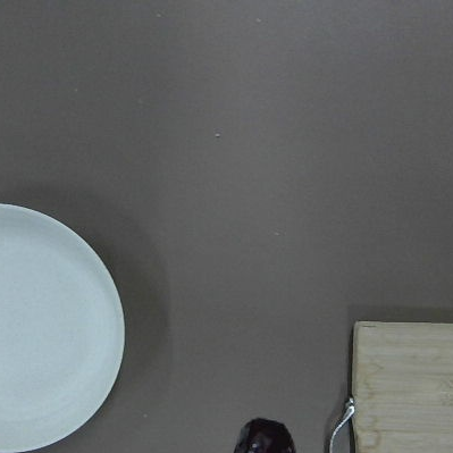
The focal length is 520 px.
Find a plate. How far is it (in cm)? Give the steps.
Position in the image: (1, 320)
Endpoints: (0, 204), (0, 452)
Size in the image = 452 - 204 = 248 px
Real size ≈ 19.4 cm
Depth = focal length × real size / size in the image = 520 × 19.4 / 248 = 40.7 cm
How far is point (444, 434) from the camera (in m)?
0.421
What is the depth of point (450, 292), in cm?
42.5
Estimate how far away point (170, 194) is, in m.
0.424
